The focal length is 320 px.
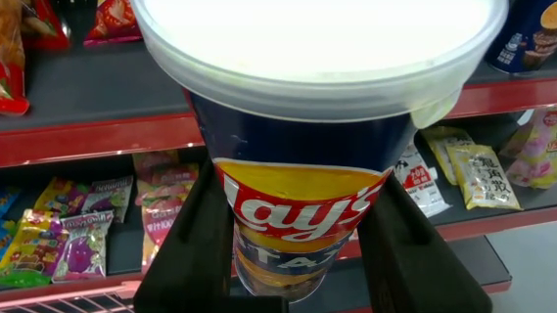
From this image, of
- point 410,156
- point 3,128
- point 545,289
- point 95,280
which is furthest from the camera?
point 545,289

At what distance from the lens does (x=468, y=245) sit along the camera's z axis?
1.150 metres

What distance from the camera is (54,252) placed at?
0.669 m

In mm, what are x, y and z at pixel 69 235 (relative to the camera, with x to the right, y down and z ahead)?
(-456, 173, 673)

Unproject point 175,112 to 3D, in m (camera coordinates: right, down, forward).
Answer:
(-0.114, -0.048, 0.350)

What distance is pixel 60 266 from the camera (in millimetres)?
648

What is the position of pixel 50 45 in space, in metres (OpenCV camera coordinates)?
(-0.329, -0.160, 0.446)

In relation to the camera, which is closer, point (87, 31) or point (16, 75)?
point (16, 75)

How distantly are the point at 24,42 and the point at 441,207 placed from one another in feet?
2.844

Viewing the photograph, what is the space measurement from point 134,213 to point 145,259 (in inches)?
4.87

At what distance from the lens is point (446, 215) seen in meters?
0.756

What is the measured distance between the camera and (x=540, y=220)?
31.78 inches

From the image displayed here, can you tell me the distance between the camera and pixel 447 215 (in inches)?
29.79

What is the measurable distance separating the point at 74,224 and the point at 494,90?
80.6cm

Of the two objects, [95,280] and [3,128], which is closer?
[3,128]

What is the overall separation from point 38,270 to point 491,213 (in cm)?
103.7

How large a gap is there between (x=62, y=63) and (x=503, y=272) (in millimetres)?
1342

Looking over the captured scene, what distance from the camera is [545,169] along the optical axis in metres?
0.786

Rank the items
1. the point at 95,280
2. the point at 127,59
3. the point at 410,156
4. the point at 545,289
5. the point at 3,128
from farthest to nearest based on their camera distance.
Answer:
the point at 545,289
the point at 410,156
the point at 95,280
the point at 127,59
the point at 3,128

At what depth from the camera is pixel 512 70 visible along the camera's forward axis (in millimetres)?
412

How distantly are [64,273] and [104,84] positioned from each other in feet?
1.559

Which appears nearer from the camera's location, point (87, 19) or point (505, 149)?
point (87, 19)

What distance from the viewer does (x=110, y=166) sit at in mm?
794
